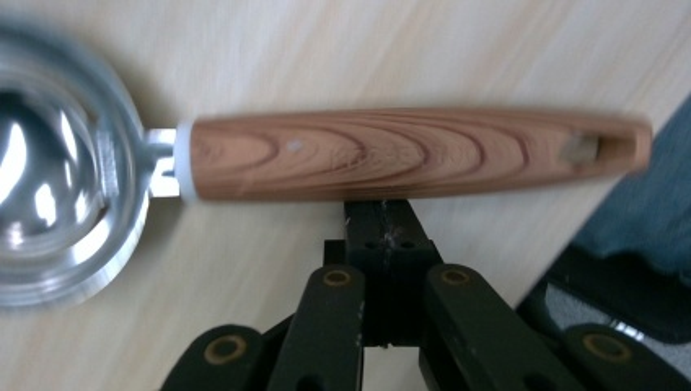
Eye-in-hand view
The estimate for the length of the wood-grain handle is 0.176 m.
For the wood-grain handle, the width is 0.031 m.
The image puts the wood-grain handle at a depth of 0.118 m.
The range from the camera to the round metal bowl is 0.116 m.
